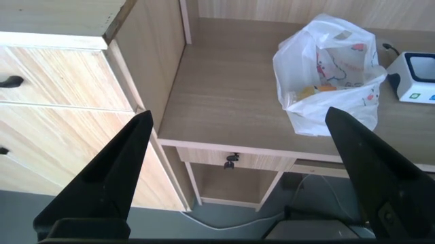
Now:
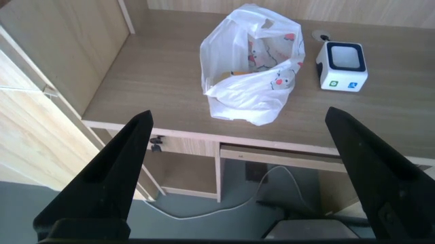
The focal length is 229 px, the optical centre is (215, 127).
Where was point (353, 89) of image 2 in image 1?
[433, 101]
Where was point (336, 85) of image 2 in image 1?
[417, 97]
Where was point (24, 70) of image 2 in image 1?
[125, 92]
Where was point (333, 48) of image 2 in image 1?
[411, 59]
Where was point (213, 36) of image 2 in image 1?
[284, 48]
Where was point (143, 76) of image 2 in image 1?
[211, 89]
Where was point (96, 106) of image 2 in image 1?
[169, 123]
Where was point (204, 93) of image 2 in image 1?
[285, 108]
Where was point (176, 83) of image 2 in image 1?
[247, 97]
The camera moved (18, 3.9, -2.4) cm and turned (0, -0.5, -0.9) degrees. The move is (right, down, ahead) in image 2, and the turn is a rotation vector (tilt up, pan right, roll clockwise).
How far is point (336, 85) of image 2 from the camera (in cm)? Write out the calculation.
Match in image 1: (417, 97)
Lens distortion: small
Corrected for the turn = (417, 97) rotated by (0, 0.5, 0.9) degrees = (421, 100)
Disparity in x = 421 - 336 = 85 px
Pixels from centre = 421 - 215 = 206 px
Depth = (focal length × move right - pixels from centre × move ahead) / disparity = (229 × 18 - 206 × (-2.4)) / 85 = (4122 - (-494.4)) / 85 = 4616.4 / 85 = 54.3 cm
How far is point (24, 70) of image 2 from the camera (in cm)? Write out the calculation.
Match in image 1: (125, 92)
Lens distortion: small
Corrected for the turn = (125, 92) rotated by (0, 0.5, 0.9) degrees = (128, 91)
Disparity in x = 128 - 24 = 104 px
Pixels from centre = 128 - 215 = -87 px
Depth = (focal length × move right - pixels from centre × move ahead) / disparity = (229 × 18 - (-87) × (-2.4)) / 104 = (4122 - 208.8) / 104 = 3913.2 / 104 = 37.6 cm
